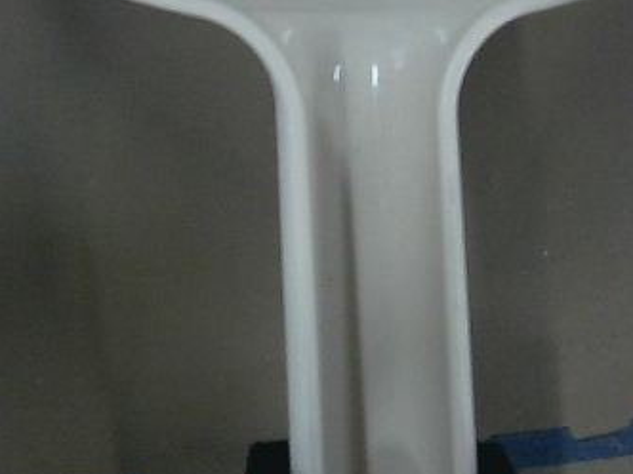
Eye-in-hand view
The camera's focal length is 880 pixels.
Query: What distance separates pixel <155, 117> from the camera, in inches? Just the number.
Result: 8.4
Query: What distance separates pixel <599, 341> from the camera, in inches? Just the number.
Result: 9.0
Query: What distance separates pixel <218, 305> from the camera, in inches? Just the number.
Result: 8.8
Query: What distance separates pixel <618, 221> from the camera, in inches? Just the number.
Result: 8.8
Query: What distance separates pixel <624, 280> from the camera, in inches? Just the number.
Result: 8.9
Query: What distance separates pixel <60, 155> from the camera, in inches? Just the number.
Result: 8.4
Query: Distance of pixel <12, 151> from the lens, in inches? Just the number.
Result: 8.4
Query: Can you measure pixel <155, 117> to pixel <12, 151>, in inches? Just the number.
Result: 1.4
